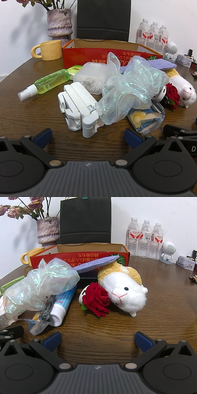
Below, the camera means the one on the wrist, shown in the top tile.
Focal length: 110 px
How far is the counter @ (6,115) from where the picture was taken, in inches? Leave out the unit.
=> 6.5
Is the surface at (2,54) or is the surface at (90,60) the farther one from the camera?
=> surface at (2,54)
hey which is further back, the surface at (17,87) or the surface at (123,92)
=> surface at (17,87)
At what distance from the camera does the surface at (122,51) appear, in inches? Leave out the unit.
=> 12.2
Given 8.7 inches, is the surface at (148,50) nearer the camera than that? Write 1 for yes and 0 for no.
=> 0
